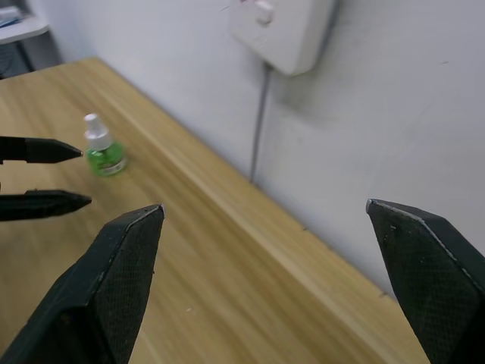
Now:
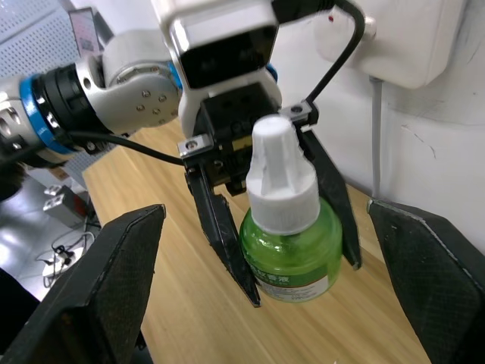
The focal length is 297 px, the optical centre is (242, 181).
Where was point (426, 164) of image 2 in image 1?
[293, 153]
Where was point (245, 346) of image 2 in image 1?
hidden
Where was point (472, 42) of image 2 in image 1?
[334, 51]
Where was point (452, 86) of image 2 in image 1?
[319, 84]
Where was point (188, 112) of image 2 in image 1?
moved
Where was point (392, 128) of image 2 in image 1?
[273, 117]
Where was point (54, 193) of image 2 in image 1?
out of view
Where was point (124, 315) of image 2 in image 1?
on the gripper
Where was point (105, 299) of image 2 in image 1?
on the gripper
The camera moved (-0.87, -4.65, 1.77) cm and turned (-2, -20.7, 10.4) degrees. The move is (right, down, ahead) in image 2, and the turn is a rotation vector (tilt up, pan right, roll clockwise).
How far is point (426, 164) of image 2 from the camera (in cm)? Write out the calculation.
Match in image 1: (293, 153)
Lens distortion: small
Corrected for the turn = (293, 153) rotated by (2, 20.7, -10.4) degrees = (408, 117)
Parallax in y = 117 - 164 = -47 px
Pixels from centre = 117 - 181 = -64 px
Depth = (focal length × move down - pixels from centre × move ahead) / parallax = (297 × (-4.65) - (-64) × 1.77) / (-47) = (-1381.05 - (-113.28)) / (-47) = -1267.77 / (-47) = 27.0 cm
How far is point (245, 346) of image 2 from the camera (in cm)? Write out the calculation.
Match in image 1: hidden, so can't triangulate
Depth by eye ≈ 27.2 cm
